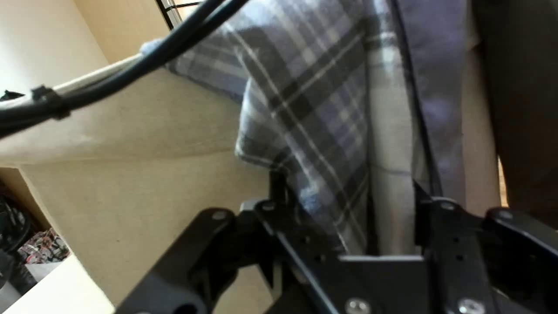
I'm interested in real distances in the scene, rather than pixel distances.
I'd like to know the distance between point <41, 14> and point <99, 253>. -> Approximately 255.6 centimeters.
Tell me if point <130, 217> is nearer to the camera than 30 centimeters. Return a boolean. -> True
Give me the depth of point <99, 253>. -> Approximately 24.3 centimeters.
Find the distance between point <41, 14> and the camera. -> Approximately 210.0 centimeters.
Is the separation between point <2, 206> and the camera under 90 centimeters? Return a boolean. -> False
Give the 3D distance separating point <2, 206> and point <383, 163>. -> Approximately 199.2 centimeters.
